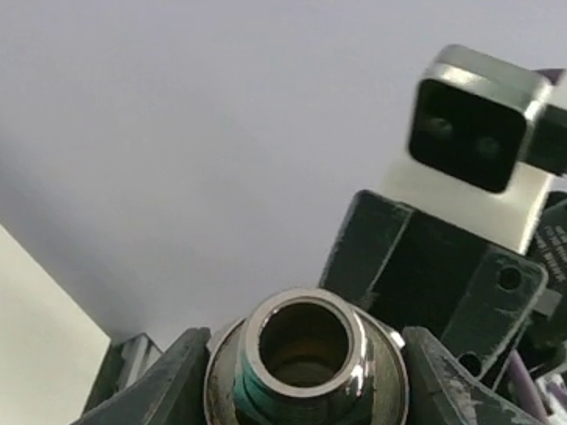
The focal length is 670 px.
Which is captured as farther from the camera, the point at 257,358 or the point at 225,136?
the point at 225,136

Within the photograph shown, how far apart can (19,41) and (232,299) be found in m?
0.354

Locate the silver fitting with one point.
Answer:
(307, 380)

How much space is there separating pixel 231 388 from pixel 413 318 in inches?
4.89

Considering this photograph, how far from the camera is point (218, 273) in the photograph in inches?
30.75

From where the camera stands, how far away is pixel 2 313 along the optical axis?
63.1 cm

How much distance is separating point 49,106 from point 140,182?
11.7 cm

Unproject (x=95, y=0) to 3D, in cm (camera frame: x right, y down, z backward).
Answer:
(-17.3, -19.5, -64.5)

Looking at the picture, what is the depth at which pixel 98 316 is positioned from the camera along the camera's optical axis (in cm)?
80.9

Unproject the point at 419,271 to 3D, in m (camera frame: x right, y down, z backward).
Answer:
(0.049, 0.021, -0.237)

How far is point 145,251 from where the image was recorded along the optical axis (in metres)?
0.769

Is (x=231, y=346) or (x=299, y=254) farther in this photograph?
(x=299, y=254)

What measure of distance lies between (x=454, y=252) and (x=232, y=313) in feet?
1.956

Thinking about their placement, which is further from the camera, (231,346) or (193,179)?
(193,179)

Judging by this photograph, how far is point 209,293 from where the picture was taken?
79.4 cm

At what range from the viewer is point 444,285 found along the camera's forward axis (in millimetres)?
233

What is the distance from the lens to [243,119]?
695 mm

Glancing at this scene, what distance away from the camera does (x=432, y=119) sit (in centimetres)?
24.3
